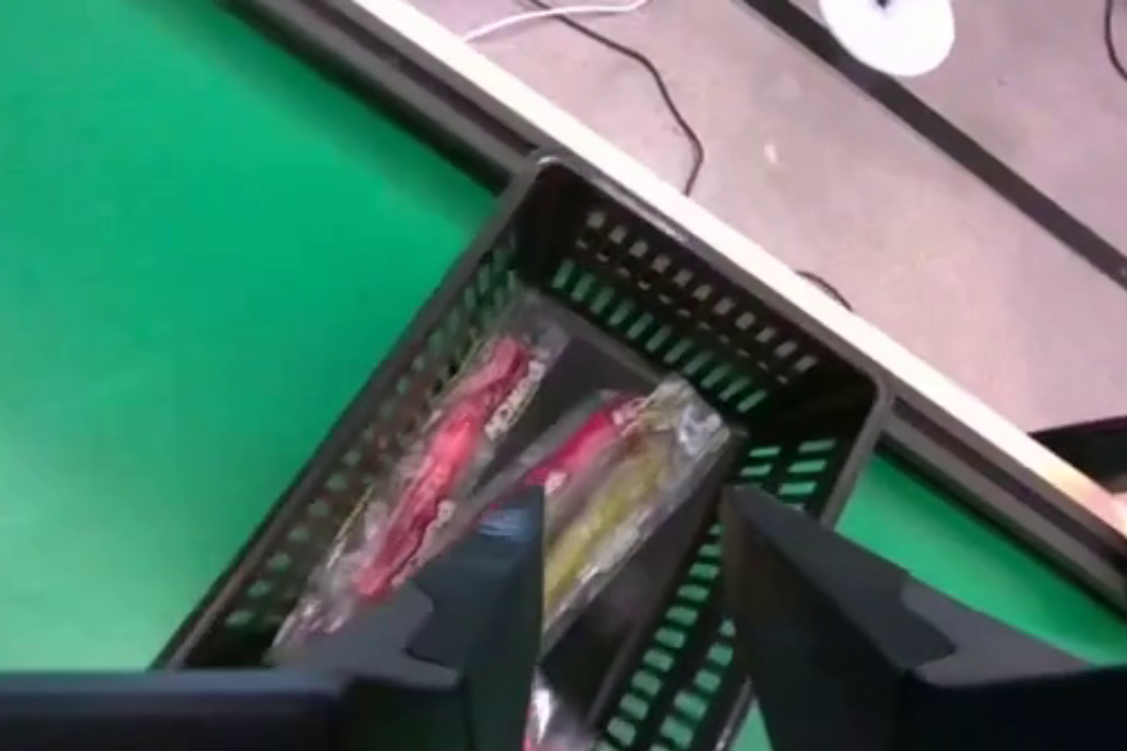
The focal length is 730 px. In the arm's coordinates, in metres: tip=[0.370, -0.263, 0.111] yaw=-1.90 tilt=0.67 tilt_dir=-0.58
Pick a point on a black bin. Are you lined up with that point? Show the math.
Black bin: at (621, 619)
Where the gripper would land if lowered straight down: (553, 569)
Error right in the picture ≈ 0.020 m
Error up in the picture ≈ -0.013 m
Picture right, in the arm's axes = (cos(yaw), sin(yaw)) = (cos(-1.90), sin(-1.90)) = (-0.323, -0.946)
Picture up, in the arm's axes = (-sin(yaw), cos(yaw)) = (0.946, -0.323)
Move = error right × picture right + error up × picture up = 0.020 × (-0.323, -0.946) + (-0.013) × (0.946, -0.323) = (-0.019, -0.015) m
Target = tip + move = (0.370, -0.263) + (-0.019, -0.015) = (0.351, -0.278) m
Length of the move = √((-0.019)² + (-0.015)²) = 0.024 m
Lined up (within 0.02 m)? 0.024 ≥ 0.02, so no
